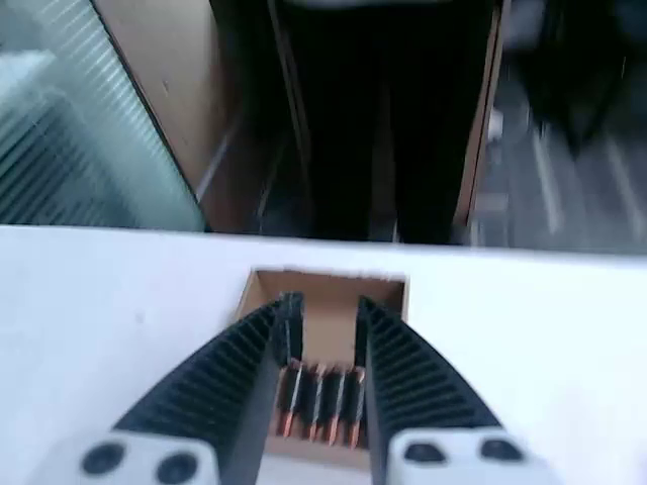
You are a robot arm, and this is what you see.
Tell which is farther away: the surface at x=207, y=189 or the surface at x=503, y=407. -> the surface at x=207, y=189
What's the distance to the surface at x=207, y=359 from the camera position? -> 10.3 cm
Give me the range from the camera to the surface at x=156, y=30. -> 105.5 cm
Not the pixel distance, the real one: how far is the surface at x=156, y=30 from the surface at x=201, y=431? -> 116.9 cm
